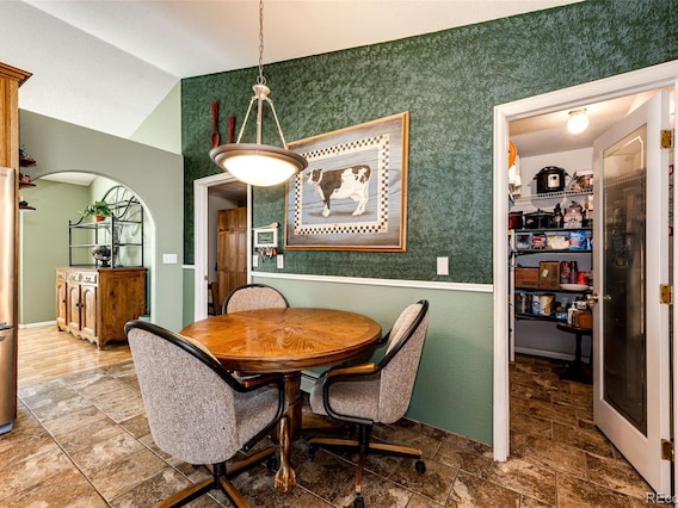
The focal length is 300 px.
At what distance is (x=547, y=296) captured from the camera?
344 cm

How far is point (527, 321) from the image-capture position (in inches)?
149

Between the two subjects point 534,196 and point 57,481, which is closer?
point 57,481

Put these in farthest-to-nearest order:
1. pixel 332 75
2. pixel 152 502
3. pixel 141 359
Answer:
pixel 332 75
pixel 152 502
pixel 141 359

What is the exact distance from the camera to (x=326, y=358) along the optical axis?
1.37 metres

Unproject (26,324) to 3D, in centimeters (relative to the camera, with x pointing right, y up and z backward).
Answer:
(-505, -115, -489)

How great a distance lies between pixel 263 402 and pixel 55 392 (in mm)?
2533

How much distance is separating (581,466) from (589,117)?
2856 mm

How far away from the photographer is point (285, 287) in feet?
9.46

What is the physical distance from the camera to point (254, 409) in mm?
1386

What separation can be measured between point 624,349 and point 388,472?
5.37 ft

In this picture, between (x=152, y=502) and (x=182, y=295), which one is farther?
(x=182, y=295)

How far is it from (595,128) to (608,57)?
6.15ft

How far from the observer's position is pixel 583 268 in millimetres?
3485

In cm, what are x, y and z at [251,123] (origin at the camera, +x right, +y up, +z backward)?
(-94, 140, -321)

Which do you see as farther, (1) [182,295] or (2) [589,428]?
(1) [182,295]

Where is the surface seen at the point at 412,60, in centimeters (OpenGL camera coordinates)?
(53, 140, -217)

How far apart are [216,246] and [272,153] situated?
494 centimetres

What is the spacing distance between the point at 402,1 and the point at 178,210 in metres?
3.29

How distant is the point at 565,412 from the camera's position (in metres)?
2.34

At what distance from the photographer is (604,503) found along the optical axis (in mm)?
1458

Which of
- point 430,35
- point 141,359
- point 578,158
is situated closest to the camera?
point 141,359

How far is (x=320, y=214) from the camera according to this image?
264 centimetres
